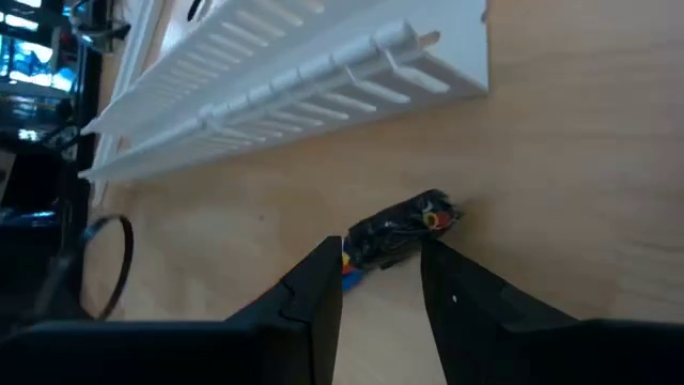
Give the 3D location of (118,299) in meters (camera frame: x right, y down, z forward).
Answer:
(-0.266, 0.125, 0.409)

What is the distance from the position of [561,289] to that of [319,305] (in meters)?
0.07

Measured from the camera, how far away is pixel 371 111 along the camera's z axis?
0.14 metres

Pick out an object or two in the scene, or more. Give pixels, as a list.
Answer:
- coloured wires (350, 274)

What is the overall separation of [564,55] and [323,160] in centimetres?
10.5

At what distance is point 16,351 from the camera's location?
3.6 cm

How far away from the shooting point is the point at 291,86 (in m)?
0.11

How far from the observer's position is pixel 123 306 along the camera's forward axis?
395 millimetres

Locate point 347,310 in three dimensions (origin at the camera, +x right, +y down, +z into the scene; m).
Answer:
(0.003, 0.051, 0.154)

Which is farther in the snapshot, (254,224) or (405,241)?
(254,224)

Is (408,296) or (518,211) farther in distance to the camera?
(408,296)

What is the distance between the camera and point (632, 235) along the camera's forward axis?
87mm

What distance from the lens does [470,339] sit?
69 mm

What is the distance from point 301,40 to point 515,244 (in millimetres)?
146

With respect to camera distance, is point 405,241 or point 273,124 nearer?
point 405,241

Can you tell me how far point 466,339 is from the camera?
7.2 centimetres

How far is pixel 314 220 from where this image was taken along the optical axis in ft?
0.57

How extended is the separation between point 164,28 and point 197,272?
0.25 m
